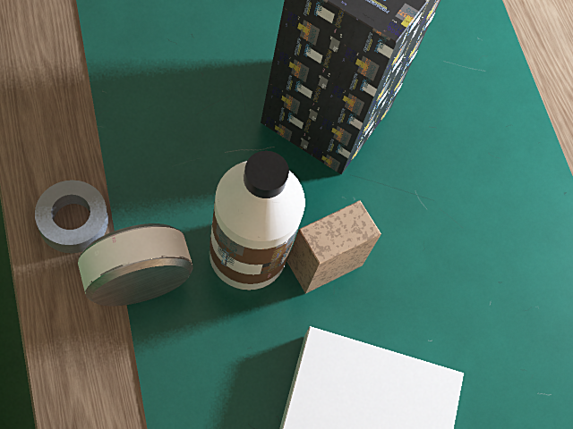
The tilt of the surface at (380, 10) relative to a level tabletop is 0 deg.
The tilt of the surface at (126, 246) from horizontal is 7 deg.
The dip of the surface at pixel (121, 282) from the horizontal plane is 90 deg.
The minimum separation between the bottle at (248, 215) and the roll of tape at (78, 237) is 9cm.
